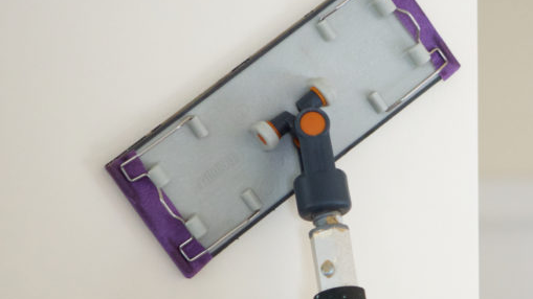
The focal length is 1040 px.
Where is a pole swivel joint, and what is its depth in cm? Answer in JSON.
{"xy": [318, 168], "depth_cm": 66.3}
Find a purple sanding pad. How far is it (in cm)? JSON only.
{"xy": [150, 191], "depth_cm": 69.2}
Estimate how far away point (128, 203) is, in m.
0.692
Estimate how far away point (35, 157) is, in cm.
67.8
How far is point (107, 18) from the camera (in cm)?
69.4
